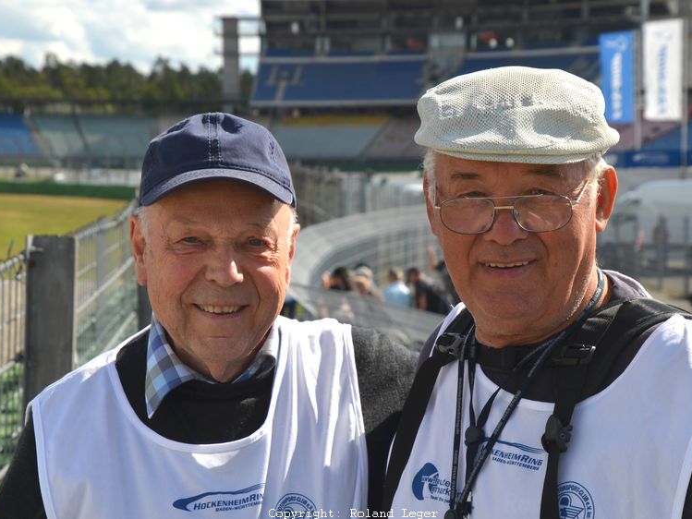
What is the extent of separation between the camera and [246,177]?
203 centimetres

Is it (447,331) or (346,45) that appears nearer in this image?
(447,331)

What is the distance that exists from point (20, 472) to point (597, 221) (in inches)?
54.6

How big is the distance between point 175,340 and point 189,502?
0.39 m

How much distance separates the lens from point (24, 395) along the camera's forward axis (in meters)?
3.77

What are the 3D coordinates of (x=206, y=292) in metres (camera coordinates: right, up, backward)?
(-0.32, -0.08, -2.11)

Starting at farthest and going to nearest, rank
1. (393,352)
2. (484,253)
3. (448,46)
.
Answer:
(448,46)
(393,352)
(484,253)

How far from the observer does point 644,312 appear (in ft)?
5.98

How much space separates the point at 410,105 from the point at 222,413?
54.7 m

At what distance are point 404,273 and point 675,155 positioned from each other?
19686mm

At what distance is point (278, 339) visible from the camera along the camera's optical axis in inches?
89.6

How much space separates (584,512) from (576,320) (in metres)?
0.40

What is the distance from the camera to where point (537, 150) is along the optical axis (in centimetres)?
180

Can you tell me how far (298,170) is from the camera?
59.3 feet

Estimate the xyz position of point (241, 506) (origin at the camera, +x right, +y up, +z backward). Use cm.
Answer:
(-23, -55, -203)

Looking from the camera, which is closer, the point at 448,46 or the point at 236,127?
the point at 236,127

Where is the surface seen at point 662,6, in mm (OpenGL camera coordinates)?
(19839, 15877, -56819)

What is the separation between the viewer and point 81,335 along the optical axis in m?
5.11

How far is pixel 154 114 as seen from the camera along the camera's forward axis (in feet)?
200

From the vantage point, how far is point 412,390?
2.16 metres

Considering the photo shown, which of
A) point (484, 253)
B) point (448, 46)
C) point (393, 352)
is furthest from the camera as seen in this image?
point (448, 46)

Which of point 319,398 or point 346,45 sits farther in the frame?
point 346,45

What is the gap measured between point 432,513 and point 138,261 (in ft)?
3.06
